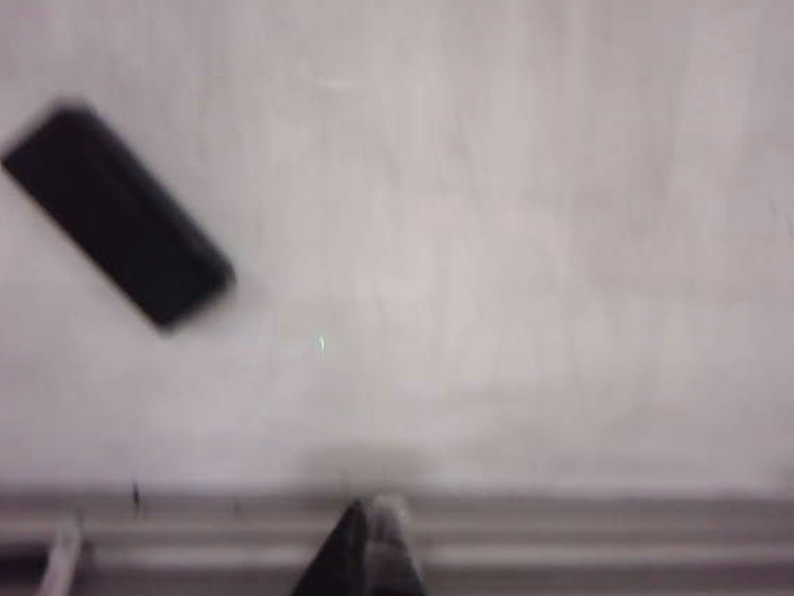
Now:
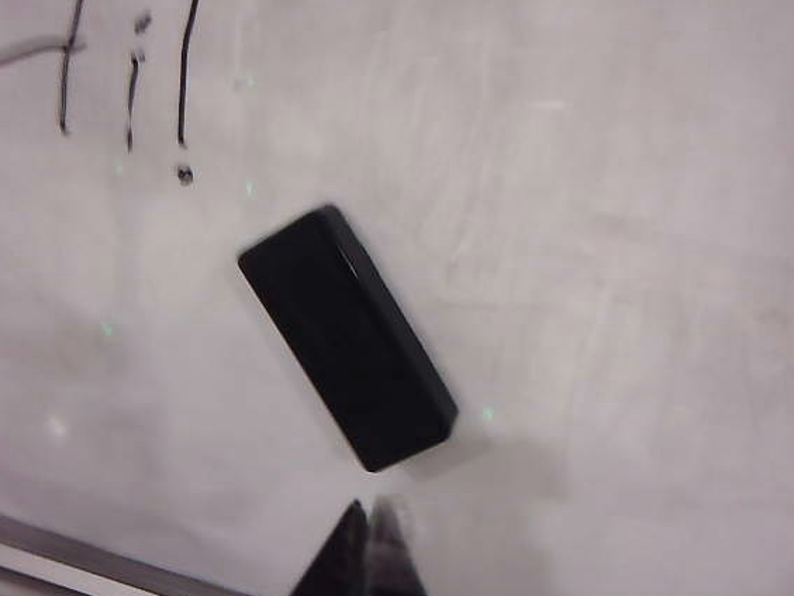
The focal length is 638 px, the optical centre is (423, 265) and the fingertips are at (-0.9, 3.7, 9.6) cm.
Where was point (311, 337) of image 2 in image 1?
[88, 221]
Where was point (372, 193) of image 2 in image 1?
[116, 90]
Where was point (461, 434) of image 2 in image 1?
[245, 292]
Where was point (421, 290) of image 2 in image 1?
[181, 173]
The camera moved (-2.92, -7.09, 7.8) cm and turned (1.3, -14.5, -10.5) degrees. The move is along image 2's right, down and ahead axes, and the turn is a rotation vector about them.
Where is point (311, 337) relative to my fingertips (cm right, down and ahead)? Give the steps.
Match in image 1: (88, 221)
Lens distortion: small
With the camera's turn undone = (88, 221) rotated by (-1.3, 14.5, 10.5) degrees = (284, 198)
Shift in y = 198 - 337 = -139 px
Pixels from centre = 198 - 265 = -67 px
Depth = (focal length * move down - pixels from centre * move ahead) / shift = (638 * (-7.09) - (-67) * 7.8) / (-139) = (-4523.42 - (-522.6)) / (-139) = -4000.82 / (-139) = 28.8 cm
Right of the camera = (x - centre x) * depth / focal length = (311 - 423) * 28.8 / 638 = -5.1 cm
Down from the camera = (y - centre y) * depth / focal length = (337 - 265) * 28.8 / 638 = 3.3 cm
Offset = (right, down, depth) - fingertips = (-5.1, 3.3, 28.8) - (-0.9, 3.7, 9.6) = (-4.2, -0.4, 19.2) cm
Between the fingers? no
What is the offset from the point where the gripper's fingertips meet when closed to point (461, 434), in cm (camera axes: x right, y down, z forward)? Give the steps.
Match in image 1: (245, 292)
Lens distortion: small
With the camera's turn undone = (245, 292) rotated by (-1.3, 14.5, 10.5) degrees = (407, 288)
Shift in y = 288 - 434 = -146 px
Pixels from centre = 288 - 265 = 23 px
Depth = (focal length * move down - pixels from centre * move ahead) / shift = (638 * (-7.09) - 23 * 7.8) / (-146) = (-4523.42 - 179.4) / (-146) = -4702.82 / (-146) = 32.2 cm
Right of the camera = (x - centre x) * depth / focal length = (461 - 423) * 32.2 / 638 = 1.9 cm
Down from the camera = (y - centre y) * depth / focal length = (434 - 265) * 32.2 / 638 = 8.5 cm
Offset = (right, down, depth) - fingertips = (1.9, 8.5, 32.2) - (-0.9, 3.7, 9.6) = (2.8, 4.8, 22.6) cm
Between the fingers? no
